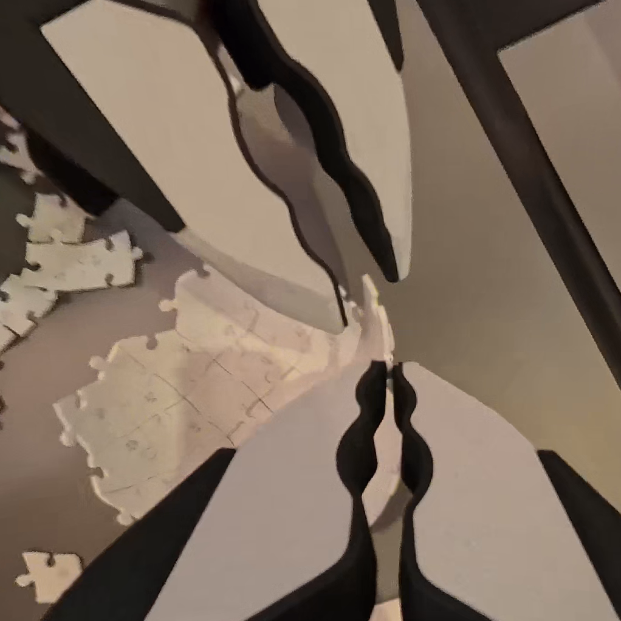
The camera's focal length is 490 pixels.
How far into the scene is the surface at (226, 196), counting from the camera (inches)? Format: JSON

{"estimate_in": 5.1}

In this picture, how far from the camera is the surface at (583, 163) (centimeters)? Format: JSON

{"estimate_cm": 25.6}

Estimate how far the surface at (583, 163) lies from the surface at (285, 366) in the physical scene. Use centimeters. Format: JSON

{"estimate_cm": 18.6}

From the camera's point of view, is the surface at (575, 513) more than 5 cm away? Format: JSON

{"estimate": true}

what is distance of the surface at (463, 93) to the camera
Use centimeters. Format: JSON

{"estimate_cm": 28.0}

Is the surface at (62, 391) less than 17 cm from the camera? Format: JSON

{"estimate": false}

